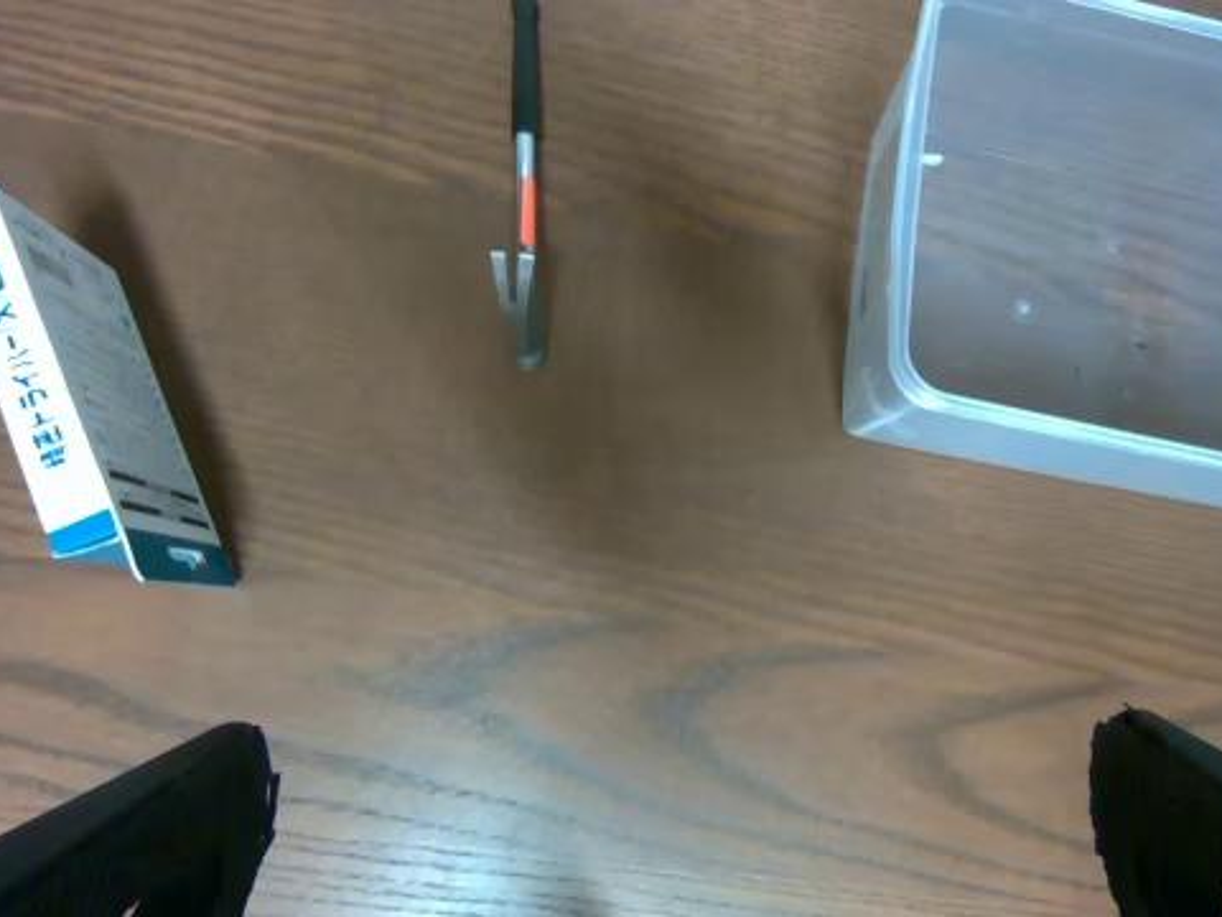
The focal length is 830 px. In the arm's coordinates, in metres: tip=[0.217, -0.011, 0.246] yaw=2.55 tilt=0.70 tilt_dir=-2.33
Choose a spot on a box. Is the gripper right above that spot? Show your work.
Box: at (95, 436)
Where the gripper would land: (592, 678)
Offset right in the image ≈ -0.169 m
Offset up in the image ≈ 0.078 m
Image right, in the arm's axes = (cos(yaw), sin(yaw)) = (cos(2.55), sin(2.55)) = (-0.830, 0.558)
Image up, in the arm's axes = (-sin(yaw), cos(yaw)) = (-0.558, -0.830)
Move = offset right × image right + offset up × image up = -0.169 × (-0.830, 0.558) + 0.078 × (-0.558, -0.830) = (0.097, -0.159) m
New position = tip + move = (0.217, -0.011) + (0.097, -0.159) = (0.314, -0.170) m
Distance to move = √(0.097² + (-0.159)²) = 0.186 m
Lined up (within 0.02 m)? 0.186 ≥ 0.02, so no
